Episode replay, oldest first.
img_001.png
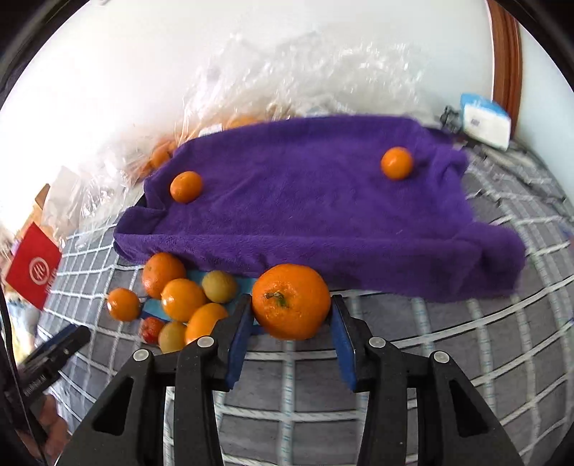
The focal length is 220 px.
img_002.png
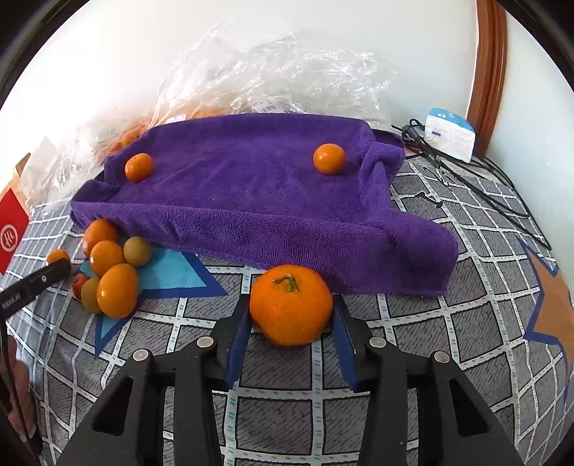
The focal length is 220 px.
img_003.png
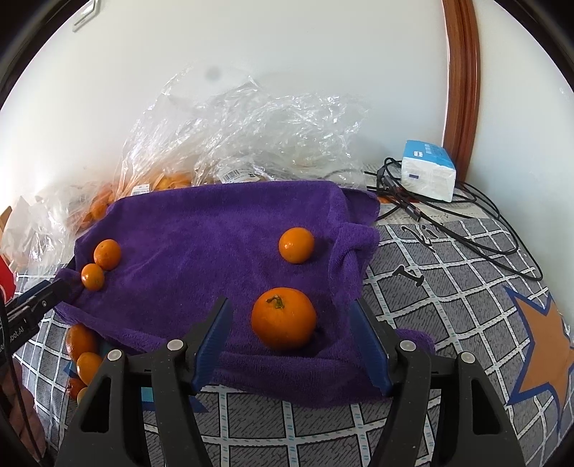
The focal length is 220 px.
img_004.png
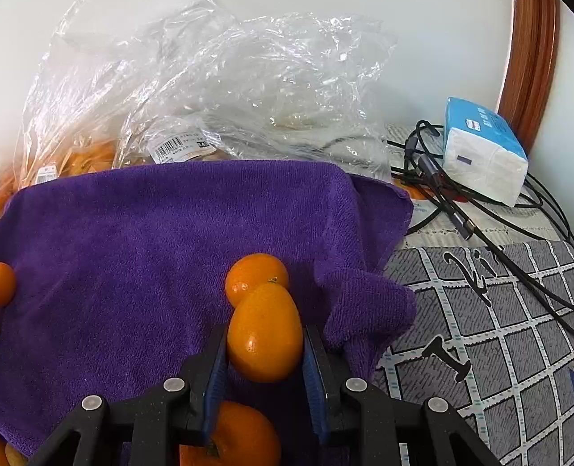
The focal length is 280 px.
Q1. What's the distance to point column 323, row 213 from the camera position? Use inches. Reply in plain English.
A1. Point column 323, row 213 lies at roughly 6.6 in from the camera.

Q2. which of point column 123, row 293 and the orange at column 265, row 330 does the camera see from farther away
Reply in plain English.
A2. Of point column 123, row 293 and the orange at column 265, row 330, the one farther from the camera is point column 123, row 293.

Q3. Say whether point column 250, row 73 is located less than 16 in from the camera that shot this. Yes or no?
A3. Yes.

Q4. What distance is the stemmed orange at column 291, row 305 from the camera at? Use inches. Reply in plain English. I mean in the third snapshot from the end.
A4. The camera sees the stemmed orange at column 291, row 305 at a depth of 3.7 in.

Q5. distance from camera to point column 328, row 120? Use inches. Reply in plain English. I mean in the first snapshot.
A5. From the lens, point column 328, row 120 is about 9.6 in away.

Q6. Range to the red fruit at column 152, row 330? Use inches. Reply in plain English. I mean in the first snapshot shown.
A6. Looking through the camera, the red fruit at column 152, row 330 is about 5.1 in away.

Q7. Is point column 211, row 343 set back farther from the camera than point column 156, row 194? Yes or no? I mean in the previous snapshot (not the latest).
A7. No.

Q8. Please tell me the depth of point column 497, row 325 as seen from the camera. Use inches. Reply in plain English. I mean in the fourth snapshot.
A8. Along the camera's viewing axis, point column 497, row 325 is 5.1 in out.

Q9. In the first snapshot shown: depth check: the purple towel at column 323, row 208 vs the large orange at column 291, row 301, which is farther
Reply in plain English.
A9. Between the purple towel at column 323, row 208 and the large orange at column 291, row 301, the one lying at greater depth is the purple towel.

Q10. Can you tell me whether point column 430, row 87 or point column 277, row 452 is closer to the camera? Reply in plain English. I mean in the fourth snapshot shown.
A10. Between point column 430, row 87 and point column 277, row 452, the lens is nearest to point column 277, row 452.

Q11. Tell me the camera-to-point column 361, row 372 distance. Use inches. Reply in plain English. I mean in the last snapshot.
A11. The estimated depth of point column 361, row 372 from the camera is 3.6 in.

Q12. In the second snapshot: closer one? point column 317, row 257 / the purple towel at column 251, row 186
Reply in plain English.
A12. Depth-wise, of point column 317, row 257 and the purple towel at column 251, row 186, the nearer is point column 317, row 257.

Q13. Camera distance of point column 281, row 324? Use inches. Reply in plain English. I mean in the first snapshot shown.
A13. The estimated depth of point column 281, row 324 from the camera is 3.9 in.

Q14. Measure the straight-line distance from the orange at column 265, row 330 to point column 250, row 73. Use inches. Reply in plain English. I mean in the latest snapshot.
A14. A string stretched from the orange at column 265, row 330 to point column 250, row 73 would measure 8.9 in.

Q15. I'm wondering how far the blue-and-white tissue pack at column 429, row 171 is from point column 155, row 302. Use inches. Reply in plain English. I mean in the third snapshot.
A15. As the crow flies, point column 155, row 302 to the blue-and-white tissue pack at column 429, row 171 is 14.7 in.

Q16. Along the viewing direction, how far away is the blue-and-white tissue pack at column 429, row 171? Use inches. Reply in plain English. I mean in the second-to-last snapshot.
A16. The distance between the lens and the blue-and-white tissue pack at column 429, row 171 is 10.4 in.

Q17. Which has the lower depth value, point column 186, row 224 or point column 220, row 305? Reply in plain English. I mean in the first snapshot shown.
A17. Between point column 186, row 224 and point column 220, row 305, the one closer to the camera is point column 220, row 305.

